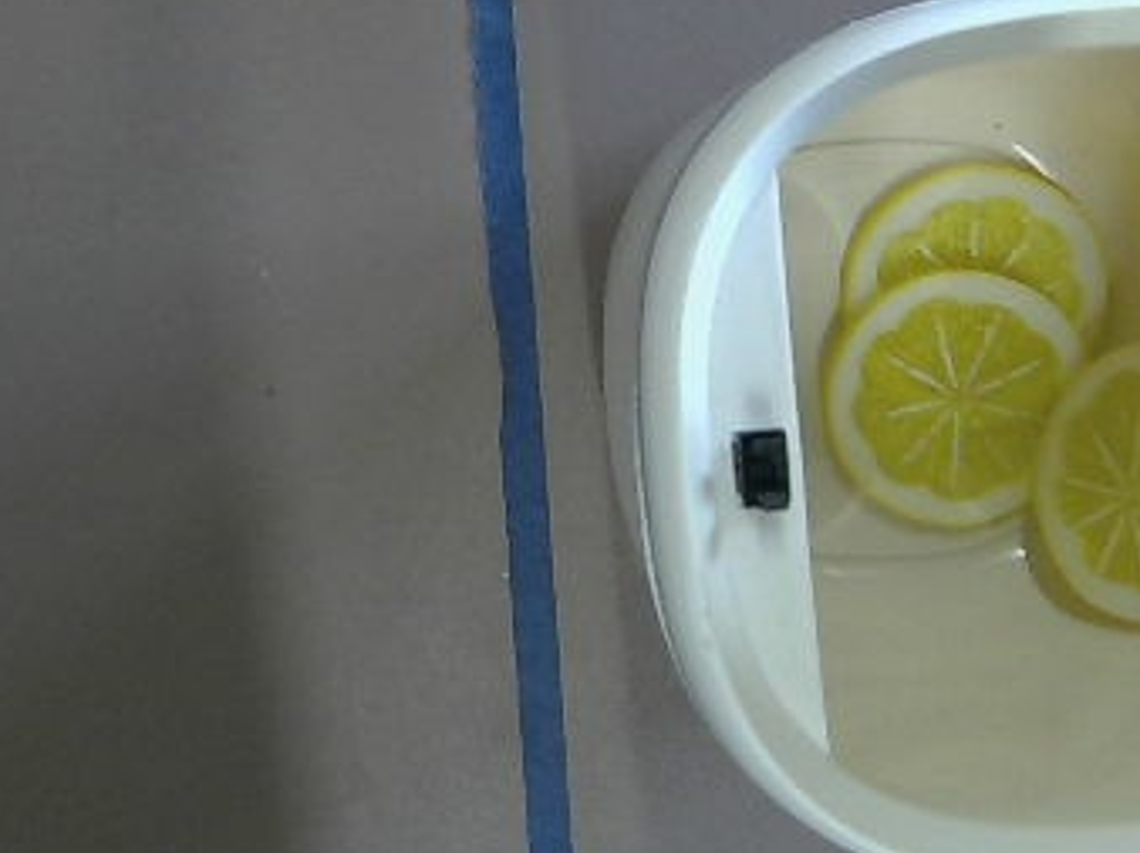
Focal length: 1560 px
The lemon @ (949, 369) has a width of 5cm.
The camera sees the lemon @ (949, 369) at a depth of 35cm.
